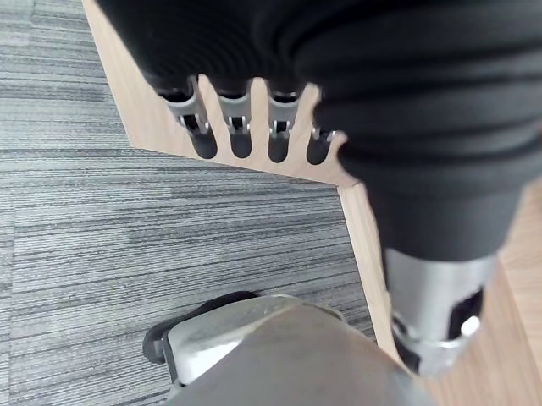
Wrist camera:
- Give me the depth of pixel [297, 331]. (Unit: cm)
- 13.4 centimeters.
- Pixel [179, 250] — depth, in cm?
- 45.2 centimeters.
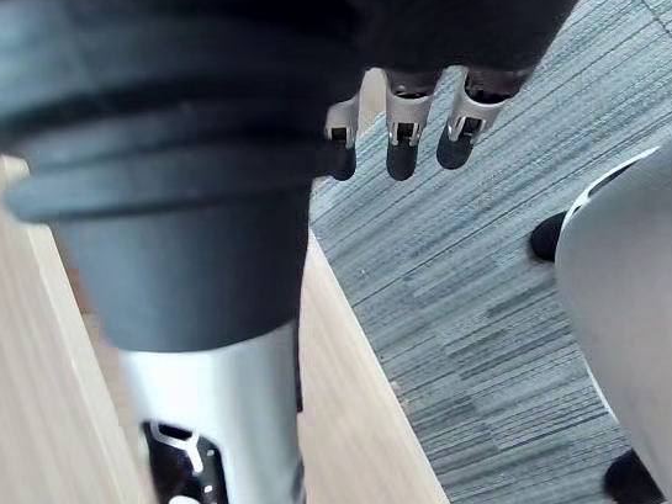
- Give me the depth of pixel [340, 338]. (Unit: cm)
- 63.0 centimeters.
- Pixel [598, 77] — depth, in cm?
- 51.8 centimeters.
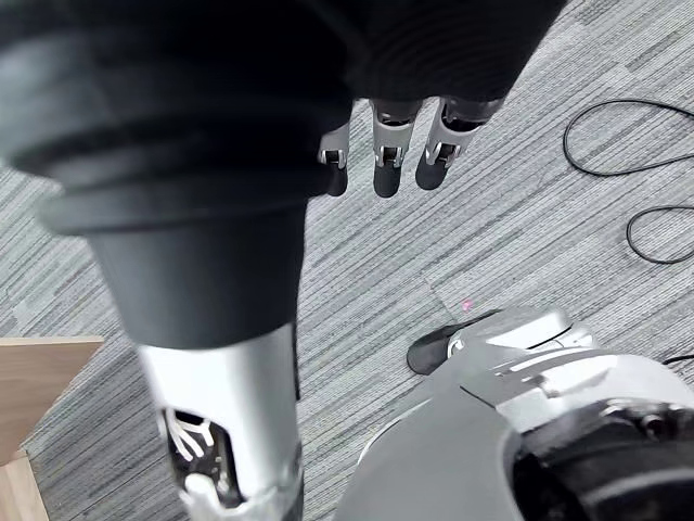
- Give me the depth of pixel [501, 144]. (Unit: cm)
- 60.1 centimeters.
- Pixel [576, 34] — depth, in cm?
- 58.8 centimeters.
